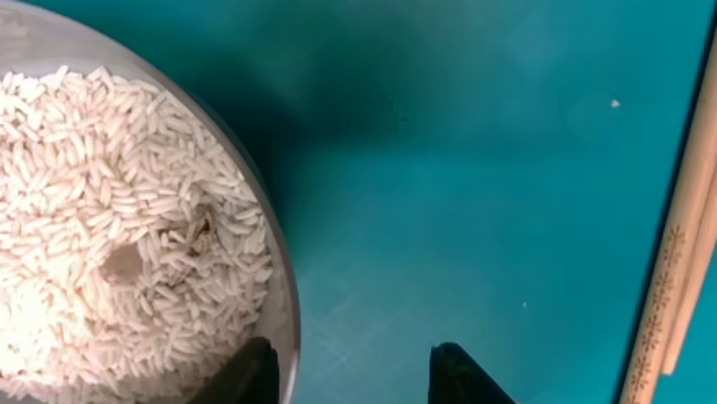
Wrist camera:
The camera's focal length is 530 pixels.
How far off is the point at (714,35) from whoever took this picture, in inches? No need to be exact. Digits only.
5
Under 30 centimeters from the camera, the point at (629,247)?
Yes
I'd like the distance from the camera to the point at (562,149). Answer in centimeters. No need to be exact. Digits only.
14
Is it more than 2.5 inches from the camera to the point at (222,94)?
Yes
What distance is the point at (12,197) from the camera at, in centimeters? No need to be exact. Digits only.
13
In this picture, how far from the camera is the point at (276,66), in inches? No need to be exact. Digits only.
5
